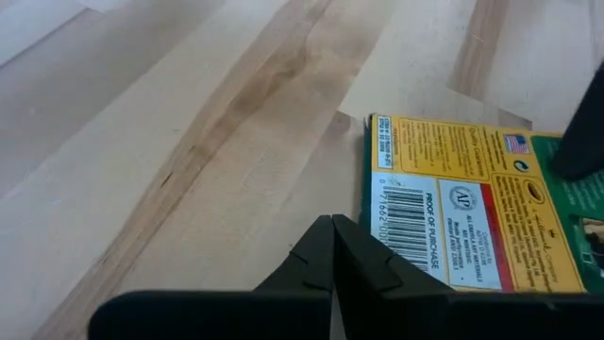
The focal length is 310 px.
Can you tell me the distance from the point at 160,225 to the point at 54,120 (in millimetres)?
62

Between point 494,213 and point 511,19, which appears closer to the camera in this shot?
point 494,213

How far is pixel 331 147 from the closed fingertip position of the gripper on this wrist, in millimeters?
30

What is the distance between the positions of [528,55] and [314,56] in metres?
0.110

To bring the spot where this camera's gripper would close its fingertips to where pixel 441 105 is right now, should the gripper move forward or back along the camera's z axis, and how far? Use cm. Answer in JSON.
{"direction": "forward", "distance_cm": 2.4}

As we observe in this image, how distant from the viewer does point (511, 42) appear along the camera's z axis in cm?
15.8

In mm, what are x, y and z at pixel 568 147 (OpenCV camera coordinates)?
(93, -9, 106)

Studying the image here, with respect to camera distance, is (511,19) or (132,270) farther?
(511,19)

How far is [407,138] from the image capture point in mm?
114

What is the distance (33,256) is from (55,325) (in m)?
0.023

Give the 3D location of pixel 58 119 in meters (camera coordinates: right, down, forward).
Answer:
(-0.093, -0.020, 0.114)

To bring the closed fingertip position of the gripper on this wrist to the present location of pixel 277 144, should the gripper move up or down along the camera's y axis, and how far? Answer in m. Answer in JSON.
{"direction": "up", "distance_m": 0.030}

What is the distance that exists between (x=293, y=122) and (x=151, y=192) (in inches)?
2.28

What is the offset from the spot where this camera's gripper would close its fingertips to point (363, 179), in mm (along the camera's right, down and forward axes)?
(11, -17, 2)

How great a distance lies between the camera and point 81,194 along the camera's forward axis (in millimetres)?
101

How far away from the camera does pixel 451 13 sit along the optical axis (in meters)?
0.165

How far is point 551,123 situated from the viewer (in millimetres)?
134

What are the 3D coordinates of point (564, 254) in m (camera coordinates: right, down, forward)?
(0.081, 0.025, 0.094)

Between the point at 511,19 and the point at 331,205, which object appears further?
the point at 511,19

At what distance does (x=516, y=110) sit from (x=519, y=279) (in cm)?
8.1

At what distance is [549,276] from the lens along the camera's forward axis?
0.091m

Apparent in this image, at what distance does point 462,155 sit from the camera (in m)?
0.111

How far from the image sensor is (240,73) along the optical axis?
132mm

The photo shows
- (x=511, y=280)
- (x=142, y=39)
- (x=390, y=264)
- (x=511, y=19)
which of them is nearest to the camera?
(x=390, y=264)

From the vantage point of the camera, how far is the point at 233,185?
0.352 feet

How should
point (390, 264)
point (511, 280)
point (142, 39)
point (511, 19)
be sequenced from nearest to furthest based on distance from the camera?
point (390, 264) < point (511, 280) < point (142, 39) < point (511, 19)
